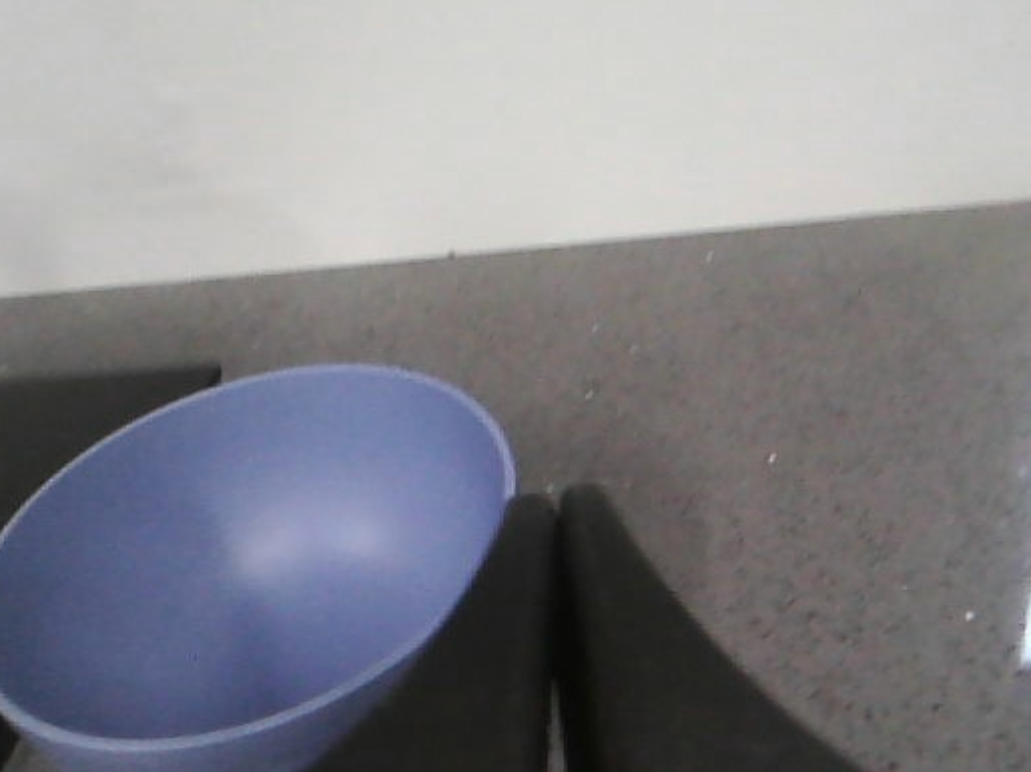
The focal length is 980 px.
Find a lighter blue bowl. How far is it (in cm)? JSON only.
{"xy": [243, 566], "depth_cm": 34.0}
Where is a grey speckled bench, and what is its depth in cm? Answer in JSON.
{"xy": [815, 418], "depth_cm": 40.8}
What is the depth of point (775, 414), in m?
0.414
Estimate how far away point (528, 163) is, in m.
0.547
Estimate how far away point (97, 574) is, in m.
0.310
